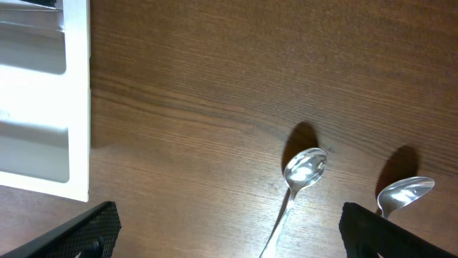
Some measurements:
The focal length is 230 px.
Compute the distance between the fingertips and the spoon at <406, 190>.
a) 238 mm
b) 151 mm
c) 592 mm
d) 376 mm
a)
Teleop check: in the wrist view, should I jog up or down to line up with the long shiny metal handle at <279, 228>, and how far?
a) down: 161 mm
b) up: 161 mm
a)
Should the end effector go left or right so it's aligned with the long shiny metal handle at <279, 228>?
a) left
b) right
b)
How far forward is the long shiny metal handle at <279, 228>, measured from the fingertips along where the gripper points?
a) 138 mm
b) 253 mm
a)
